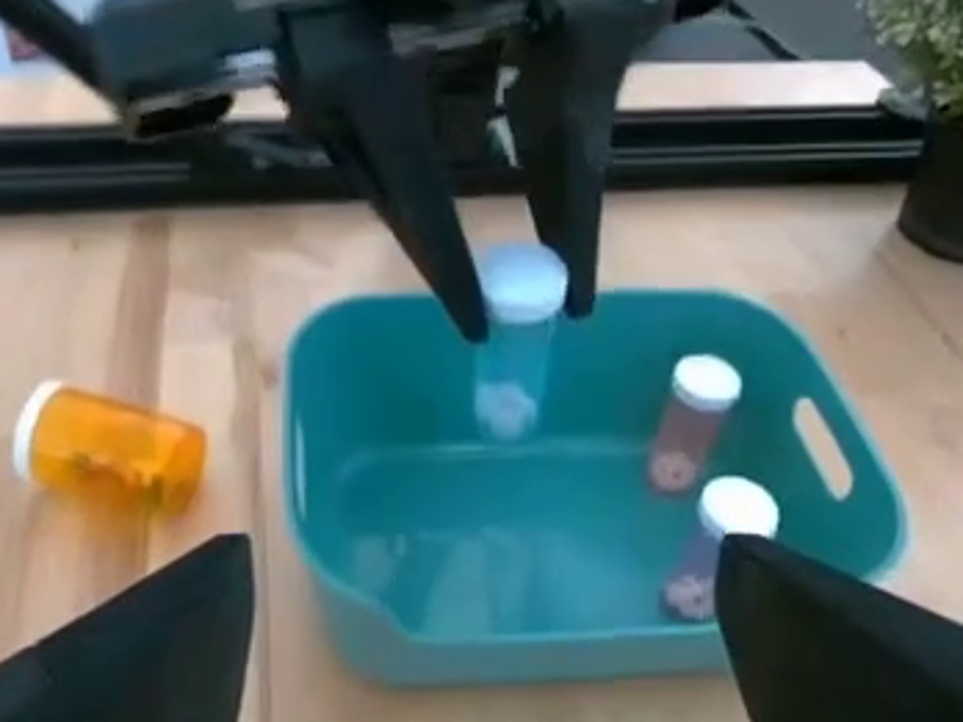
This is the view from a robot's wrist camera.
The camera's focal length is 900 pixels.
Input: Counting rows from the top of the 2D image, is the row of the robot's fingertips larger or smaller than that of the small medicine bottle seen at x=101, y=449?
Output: Larger
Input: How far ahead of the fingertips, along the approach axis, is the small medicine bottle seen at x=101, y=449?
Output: 23.3 centimetres
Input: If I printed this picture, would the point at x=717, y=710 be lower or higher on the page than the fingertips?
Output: Lower
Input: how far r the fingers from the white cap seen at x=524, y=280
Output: 14.0 centimetres
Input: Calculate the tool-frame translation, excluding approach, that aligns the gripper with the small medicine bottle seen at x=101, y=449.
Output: Left: 12.9 centimetres; down: 8.3 centimetres
